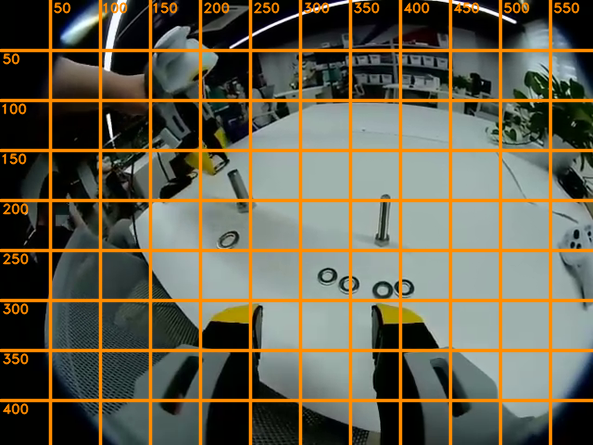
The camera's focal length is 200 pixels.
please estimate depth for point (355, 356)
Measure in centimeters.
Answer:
Its depth is about 12.5 cm.
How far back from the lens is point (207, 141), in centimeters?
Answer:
24.2 cm from the camera.
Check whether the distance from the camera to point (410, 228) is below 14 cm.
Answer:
no
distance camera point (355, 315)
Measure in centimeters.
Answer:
15.3 cm.
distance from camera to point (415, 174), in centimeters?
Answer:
30.2 cm.
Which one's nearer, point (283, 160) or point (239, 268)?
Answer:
It's point (239, 268).
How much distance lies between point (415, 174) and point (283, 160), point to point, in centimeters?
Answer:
The distance is about 28.7 cm.
